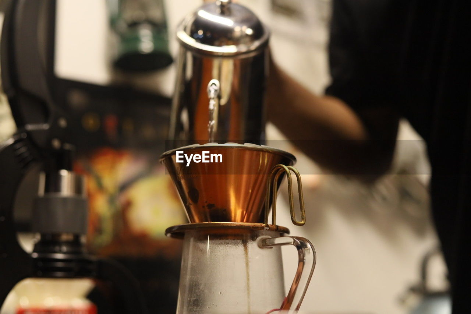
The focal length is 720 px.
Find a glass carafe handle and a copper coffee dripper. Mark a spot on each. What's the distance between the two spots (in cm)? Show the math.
Glass carafe handle: at (300, 271), depth ≈ 58.8 cm
Copper coffee dripper: at (232, 182), depth ≈ 61.5 cm
Gap in the image plane ≈ 9.1 cm
Depth gap = 61.5 - 58.8 = 2.7 cm
Straight-line distance = √(gap in the image plane² + depth gap²) = √(9.1² + 2.7²) = 9.5 cm
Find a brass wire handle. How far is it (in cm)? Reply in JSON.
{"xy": [274, 189], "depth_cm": 61.7}
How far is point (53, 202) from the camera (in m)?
0.81
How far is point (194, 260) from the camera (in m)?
0.62
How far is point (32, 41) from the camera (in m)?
0.83
